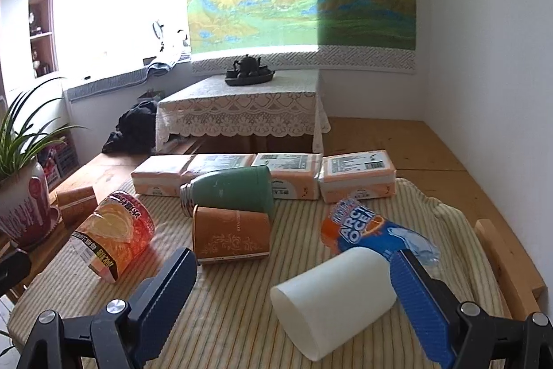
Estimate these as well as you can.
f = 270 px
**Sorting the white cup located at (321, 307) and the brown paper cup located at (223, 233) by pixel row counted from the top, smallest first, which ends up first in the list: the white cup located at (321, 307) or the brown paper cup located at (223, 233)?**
the brown paper cup

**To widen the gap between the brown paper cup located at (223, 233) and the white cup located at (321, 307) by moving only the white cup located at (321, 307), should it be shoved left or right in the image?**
right

